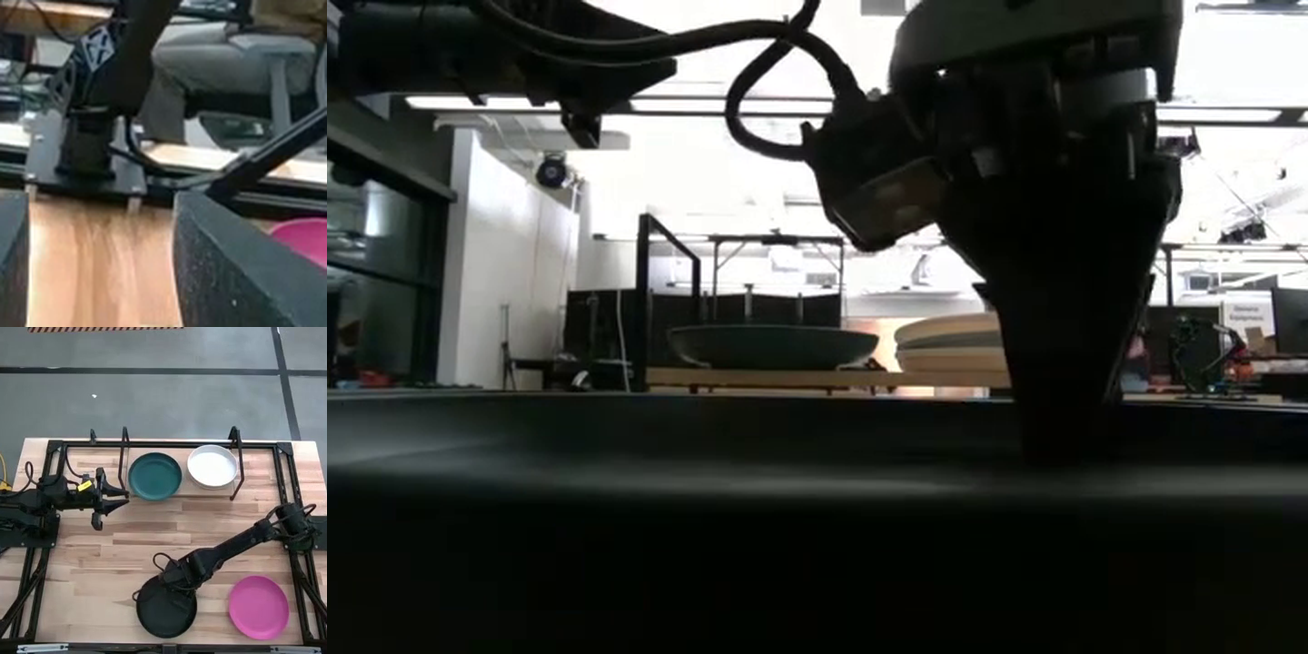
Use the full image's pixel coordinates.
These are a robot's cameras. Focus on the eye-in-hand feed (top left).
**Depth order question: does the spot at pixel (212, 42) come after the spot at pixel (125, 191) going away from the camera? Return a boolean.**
true

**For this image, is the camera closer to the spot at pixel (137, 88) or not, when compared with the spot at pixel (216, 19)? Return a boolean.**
true

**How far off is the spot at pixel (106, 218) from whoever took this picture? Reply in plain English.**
It's about 68.6 cm away.

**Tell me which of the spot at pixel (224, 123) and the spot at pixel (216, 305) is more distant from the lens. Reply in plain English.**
The spot at pixel (224, 123) is further.

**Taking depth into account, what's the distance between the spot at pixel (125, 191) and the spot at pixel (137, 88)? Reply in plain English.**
Straight line: 11.2 cm.

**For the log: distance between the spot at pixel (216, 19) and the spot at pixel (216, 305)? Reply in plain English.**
Just about 207.5 cm.

